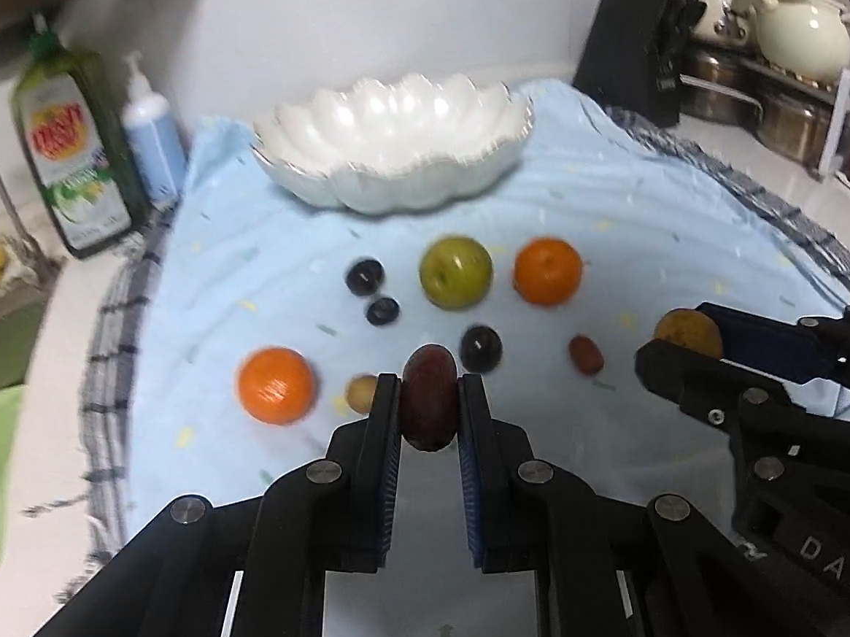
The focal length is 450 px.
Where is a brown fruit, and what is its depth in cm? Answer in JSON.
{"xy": [431, 371], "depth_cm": 11.6}
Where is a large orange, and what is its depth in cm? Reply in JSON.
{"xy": [549, 268], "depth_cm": 27.9}
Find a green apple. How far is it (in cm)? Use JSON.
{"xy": [455, 265], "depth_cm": 27.8}
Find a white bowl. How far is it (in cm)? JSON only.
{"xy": [415, 144], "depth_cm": 50.9}
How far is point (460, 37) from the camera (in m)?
0.564
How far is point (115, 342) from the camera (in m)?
0.285
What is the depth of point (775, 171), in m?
0.465
